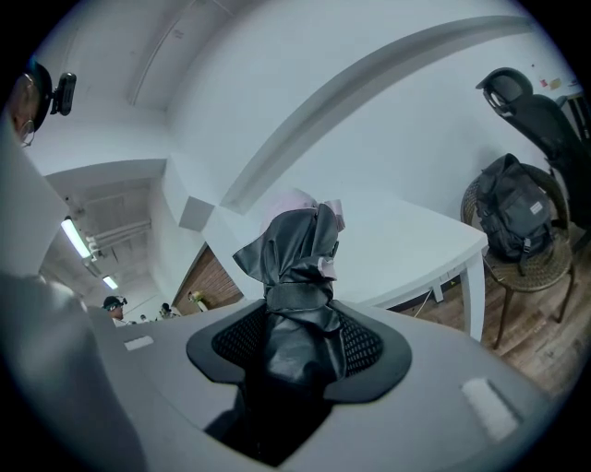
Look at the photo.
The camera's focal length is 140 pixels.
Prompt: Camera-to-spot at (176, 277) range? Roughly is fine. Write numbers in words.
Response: Two hundred eleven centimetres

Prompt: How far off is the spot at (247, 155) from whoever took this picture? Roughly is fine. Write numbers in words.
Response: Seventy-three centimetres

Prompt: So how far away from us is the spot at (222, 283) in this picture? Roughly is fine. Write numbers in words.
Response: One hundred sixty-two centimetres

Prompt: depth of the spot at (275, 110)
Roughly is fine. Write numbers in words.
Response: Fifty-nine centimetres

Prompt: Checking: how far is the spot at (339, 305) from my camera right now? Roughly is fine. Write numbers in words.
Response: Nine centimetres

